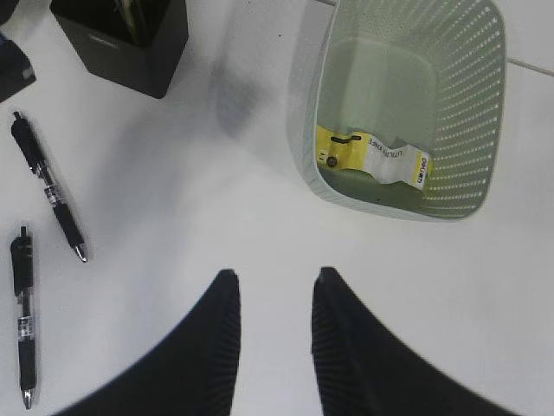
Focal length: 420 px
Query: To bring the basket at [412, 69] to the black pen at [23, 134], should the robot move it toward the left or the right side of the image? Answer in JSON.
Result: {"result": "left"}
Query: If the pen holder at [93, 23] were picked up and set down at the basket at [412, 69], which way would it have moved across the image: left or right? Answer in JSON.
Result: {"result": "right"}
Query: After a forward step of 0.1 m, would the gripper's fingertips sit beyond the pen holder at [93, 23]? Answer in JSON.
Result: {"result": false}
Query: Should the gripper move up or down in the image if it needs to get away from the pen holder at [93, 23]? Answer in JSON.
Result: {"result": "down"}
